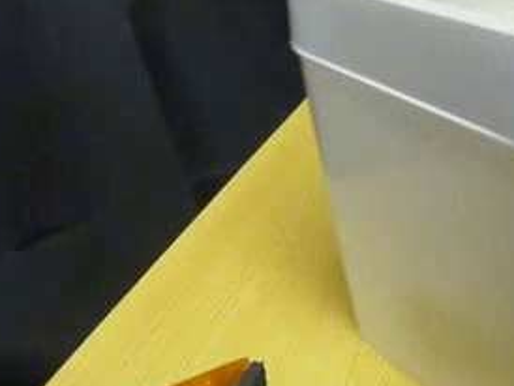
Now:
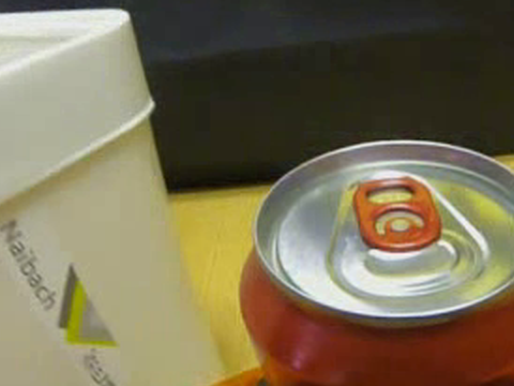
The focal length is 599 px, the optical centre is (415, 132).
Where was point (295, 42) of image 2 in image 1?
out of view
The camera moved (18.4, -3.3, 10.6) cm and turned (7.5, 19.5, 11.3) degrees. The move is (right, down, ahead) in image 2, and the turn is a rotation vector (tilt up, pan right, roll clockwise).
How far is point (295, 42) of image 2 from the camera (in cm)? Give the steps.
In image 1: out of view, so can't triangulate
Depth ≈ 50.4 cm
